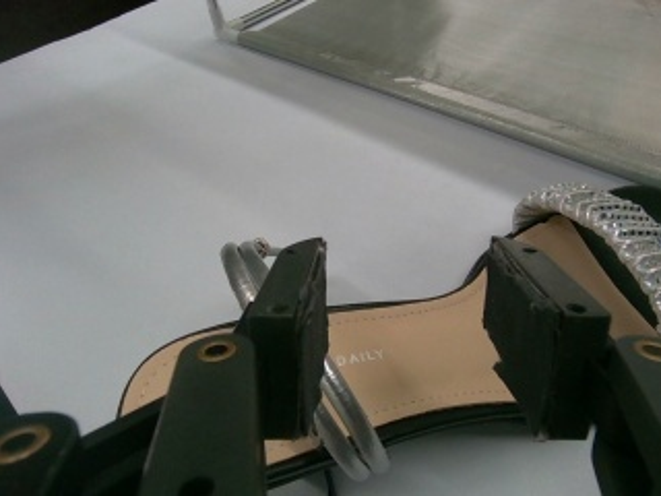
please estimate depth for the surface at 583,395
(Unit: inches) 2.8 in
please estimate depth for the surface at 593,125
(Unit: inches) 10.5 in
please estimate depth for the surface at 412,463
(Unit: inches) 6.3 in
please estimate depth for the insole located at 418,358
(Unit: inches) 5.8 in
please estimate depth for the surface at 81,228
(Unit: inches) 11.0 in
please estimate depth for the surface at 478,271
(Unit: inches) 7.6 in
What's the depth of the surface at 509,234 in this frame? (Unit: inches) 8.3 in
